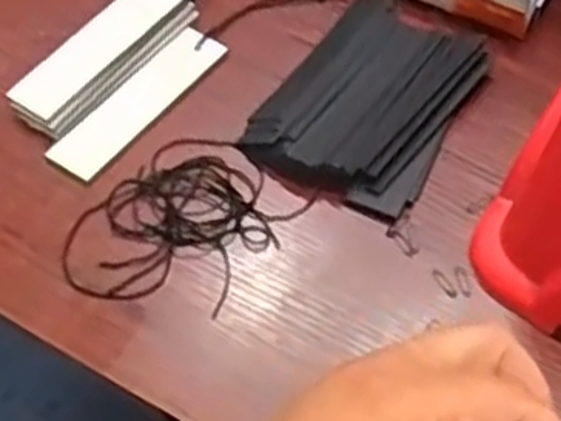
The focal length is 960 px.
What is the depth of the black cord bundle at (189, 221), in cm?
52.2
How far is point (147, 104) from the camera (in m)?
0.565
